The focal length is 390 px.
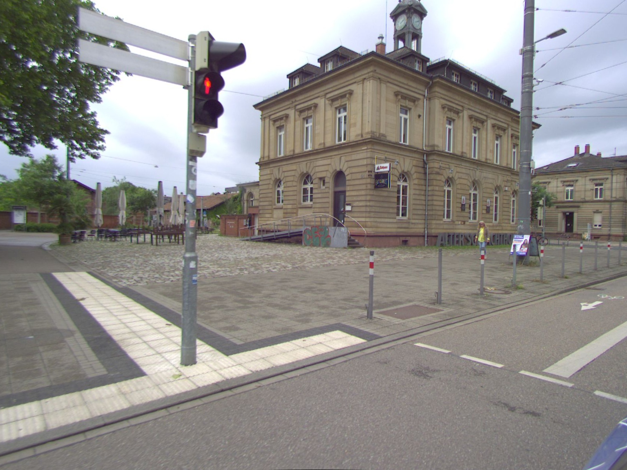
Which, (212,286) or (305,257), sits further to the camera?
(305,257)

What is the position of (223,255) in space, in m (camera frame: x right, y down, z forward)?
(-3.90, 0.88, 16.98)

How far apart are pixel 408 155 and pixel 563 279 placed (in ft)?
43.6

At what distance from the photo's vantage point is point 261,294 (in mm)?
8545

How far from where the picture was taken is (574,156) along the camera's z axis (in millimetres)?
59199

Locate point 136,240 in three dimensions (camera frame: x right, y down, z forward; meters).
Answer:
(-13.59, 0.41, 30.17)

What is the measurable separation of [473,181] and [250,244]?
15.9m

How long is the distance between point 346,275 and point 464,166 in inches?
723

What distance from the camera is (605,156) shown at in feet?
180

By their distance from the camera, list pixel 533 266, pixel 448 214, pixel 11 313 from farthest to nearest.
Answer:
1. pixel 448 214
2. pixel 533 266
3. pixel 11 313

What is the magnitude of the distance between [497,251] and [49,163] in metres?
43.5

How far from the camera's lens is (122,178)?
69.3 meters

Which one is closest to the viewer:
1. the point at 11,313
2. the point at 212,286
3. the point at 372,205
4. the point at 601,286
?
the point at 11,313

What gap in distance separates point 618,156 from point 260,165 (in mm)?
54975

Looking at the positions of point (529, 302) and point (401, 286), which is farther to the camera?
point (401, 286)

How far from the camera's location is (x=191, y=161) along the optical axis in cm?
421

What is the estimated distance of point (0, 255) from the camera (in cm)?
1764

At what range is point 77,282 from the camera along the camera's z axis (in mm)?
10036

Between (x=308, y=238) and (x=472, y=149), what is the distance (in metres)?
13.4

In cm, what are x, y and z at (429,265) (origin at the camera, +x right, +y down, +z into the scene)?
(423, 108, 1415)

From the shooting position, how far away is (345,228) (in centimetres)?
2051

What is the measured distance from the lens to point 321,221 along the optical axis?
24630 millimetres

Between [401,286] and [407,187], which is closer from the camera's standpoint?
[401,286]
